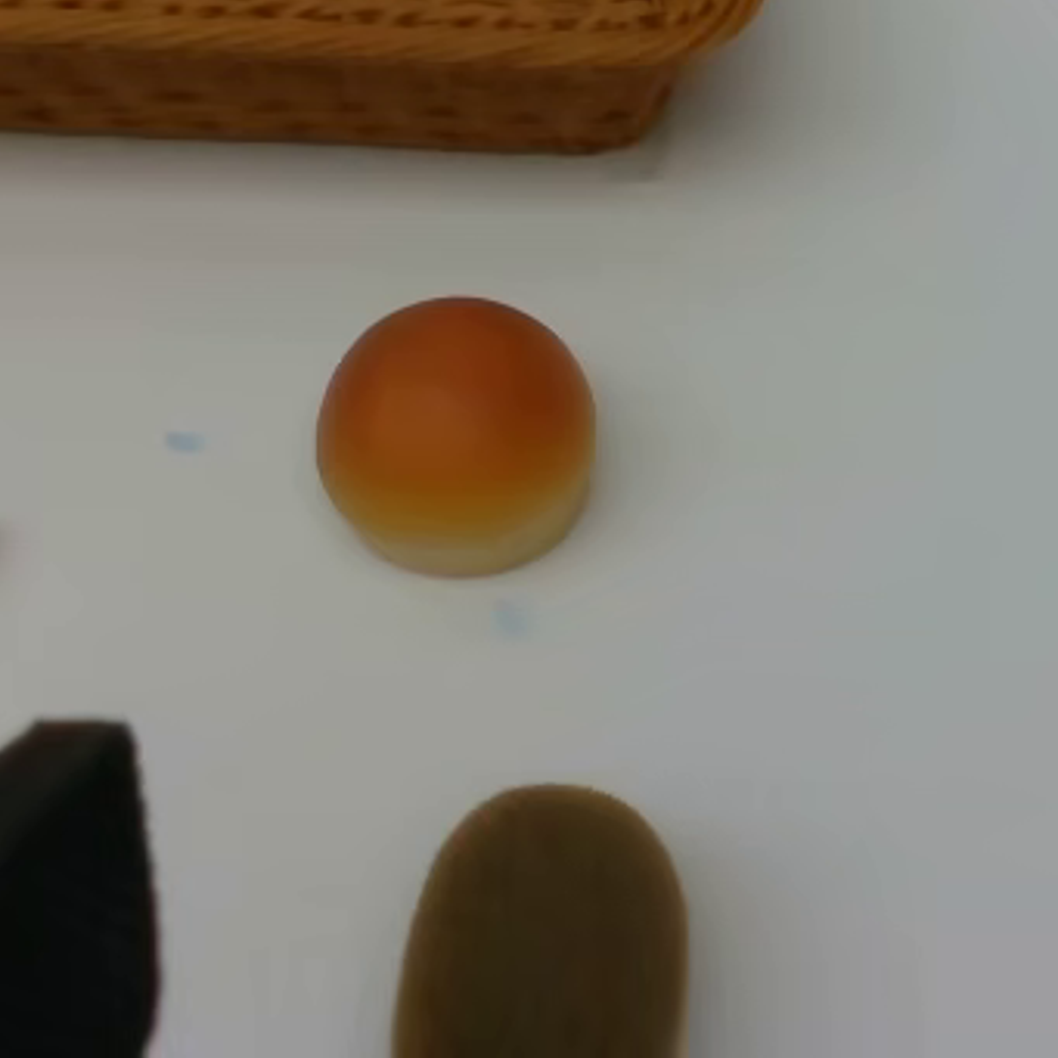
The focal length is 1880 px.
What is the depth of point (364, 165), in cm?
54.3
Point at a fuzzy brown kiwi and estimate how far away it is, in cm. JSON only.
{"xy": [547, 941], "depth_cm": 34.6}
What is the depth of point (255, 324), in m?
0.501
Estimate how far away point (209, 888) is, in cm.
39.6
